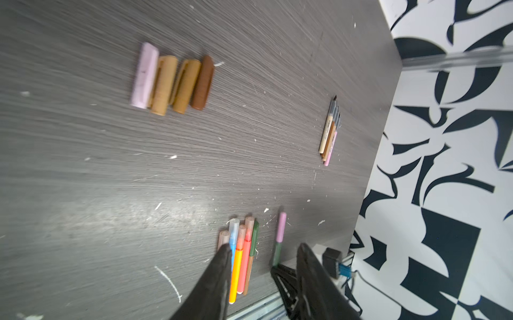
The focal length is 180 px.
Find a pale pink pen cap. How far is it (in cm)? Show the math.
Position in the image: (147, 67)
Edges: (139, 107), (151, 45)
Size in pixels = √((151 - 139)² + (107 - 45)²) = 63 px
Real size ≈ 5.6 cm
Distance = focal length × real size / size in pixels = 180 × 5.6 / 63 = 16.0 cm
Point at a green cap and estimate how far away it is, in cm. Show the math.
Position in the image: (255, 226)
Edges: (252, 256), (257, 221)
Size in pixels = √((257 - 252)² + (256 - 221)²) = 35 px
Real size ≈ 6.0 cm
Distance = focal length × real size / size in pixels = 180 × 6.0 / 35 = 30.9 cm
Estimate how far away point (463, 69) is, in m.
0.59
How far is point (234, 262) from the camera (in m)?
0.29
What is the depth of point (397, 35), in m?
0.59
